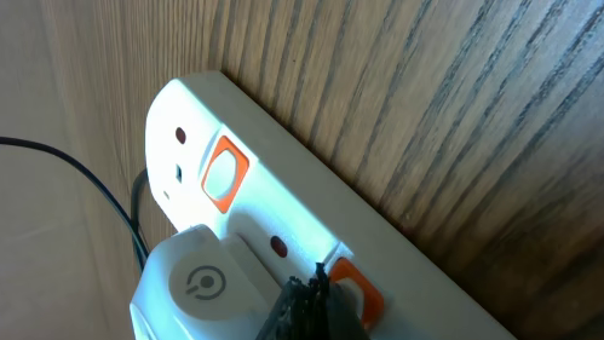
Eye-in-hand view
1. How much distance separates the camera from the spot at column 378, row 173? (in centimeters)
Close to 10.9 cm.
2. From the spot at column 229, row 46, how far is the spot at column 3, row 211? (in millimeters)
Estimated: 440 mm.
